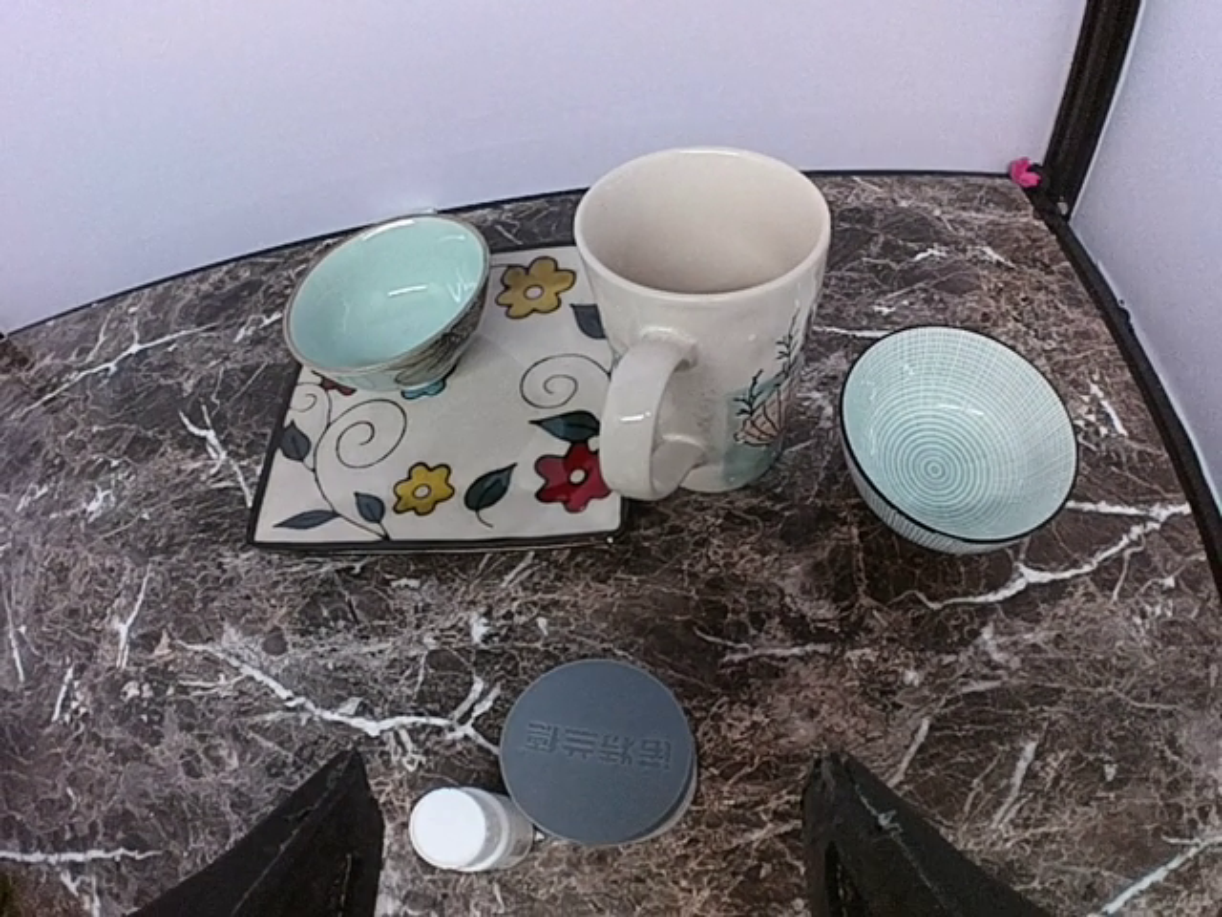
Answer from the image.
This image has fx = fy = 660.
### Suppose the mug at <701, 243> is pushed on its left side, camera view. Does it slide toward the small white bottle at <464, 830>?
no

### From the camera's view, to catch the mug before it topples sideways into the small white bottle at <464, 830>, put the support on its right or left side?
left

